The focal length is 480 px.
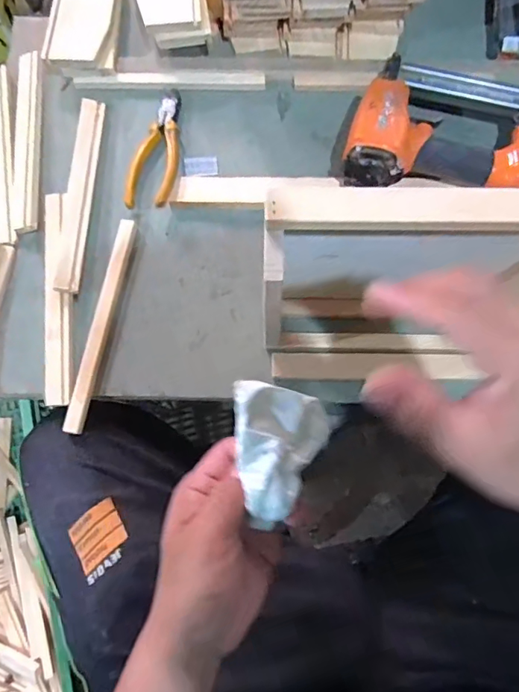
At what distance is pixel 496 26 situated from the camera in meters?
0.581

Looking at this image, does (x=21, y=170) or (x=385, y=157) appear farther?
(x=21, y=170)

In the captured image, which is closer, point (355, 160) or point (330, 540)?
point (355, 160)

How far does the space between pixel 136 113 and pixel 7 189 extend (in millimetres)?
168

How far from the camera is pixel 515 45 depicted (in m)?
0.557

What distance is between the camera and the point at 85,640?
42.3 cm

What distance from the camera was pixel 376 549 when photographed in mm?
474

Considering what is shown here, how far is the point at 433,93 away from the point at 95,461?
1.723ft

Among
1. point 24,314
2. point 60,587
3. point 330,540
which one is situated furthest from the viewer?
point 330,540

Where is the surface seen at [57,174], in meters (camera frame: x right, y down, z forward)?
(-0.228, -0.193, 0.547)

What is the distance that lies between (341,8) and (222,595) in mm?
581

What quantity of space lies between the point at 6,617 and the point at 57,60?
0.855 metres

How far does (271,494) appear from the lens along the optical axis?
0.288 metres

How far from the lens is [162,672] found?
0.947 ft

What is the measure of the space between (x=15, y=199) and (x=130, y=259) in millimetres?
149

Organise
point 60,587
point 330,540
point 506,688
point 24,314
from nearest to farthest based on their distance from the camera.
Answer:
point 506,688 < point 60,587 < point 24,314 < point 330,540

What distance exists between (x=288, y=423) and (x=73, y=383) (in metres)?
0.279

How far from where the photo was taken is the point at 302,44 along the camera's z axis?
57.6cm

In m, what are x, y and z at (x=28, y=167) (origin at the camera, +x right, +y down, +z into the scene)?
(-0.259, -0.201, 0.544)

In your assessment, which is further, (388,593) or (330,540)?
(330,540)

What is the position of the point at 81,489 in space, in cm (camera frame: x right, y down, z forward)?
(-16.9, 13.7, 46.1)

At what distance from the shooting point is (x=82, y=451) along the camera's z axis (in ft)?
1.559

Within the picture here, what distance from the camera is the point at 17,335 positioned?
20.14 inches
